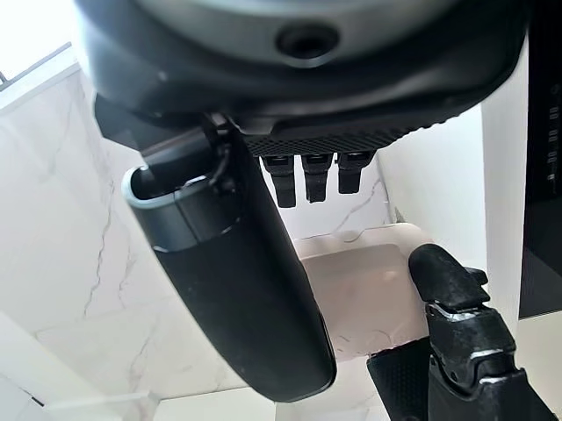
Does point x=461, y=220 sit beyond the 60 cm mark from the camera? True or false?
False.
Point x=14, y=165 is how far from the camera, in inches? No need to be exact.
Roughly 32 in.
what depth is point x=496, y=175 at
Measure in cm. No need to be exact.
Roughly 27 cm.
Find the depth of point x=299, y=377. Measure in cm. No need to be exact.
Roughly 10 cm.
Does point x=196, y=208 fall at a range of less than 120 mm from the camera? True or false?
True.
